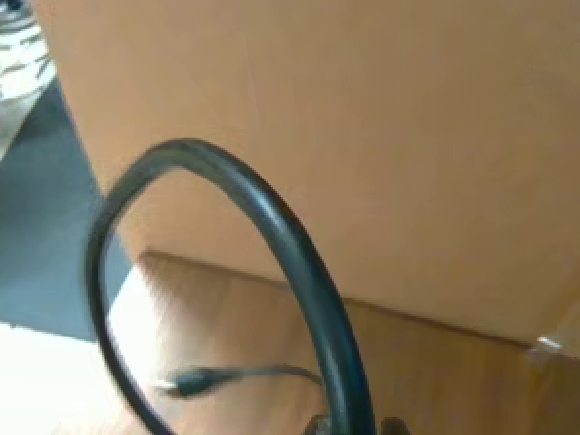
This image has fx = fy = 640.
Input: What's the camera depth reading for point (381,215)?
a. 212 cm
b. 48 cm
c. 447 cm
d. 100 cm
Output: b. 48 cm
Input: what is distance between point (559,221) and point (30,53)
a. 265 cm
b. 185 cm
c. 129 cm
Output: b. 185 cm
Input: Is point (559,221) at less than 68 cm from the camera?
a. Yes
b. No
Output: a. Yes
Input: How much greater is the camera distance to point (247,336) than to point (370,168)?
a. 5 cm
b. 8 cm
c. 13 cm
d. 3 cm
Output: c. 13 cm
